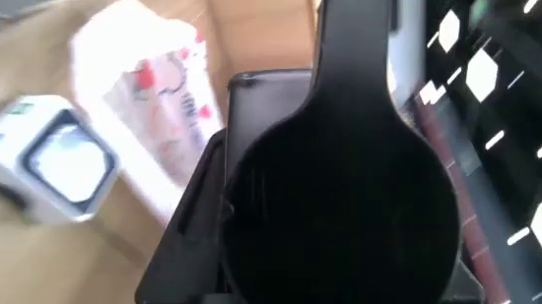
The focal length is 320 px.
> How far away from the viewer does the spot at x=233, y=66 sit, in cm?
That's 87.7 cm.
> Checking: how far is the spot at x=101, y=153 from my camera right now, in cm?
The depth is 33.0 cm.
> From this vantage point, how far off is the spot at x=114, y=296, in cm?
The camera is 42.8 cm from the spot at x=114, y=296.
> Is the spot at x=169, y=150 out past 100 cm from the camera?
nope
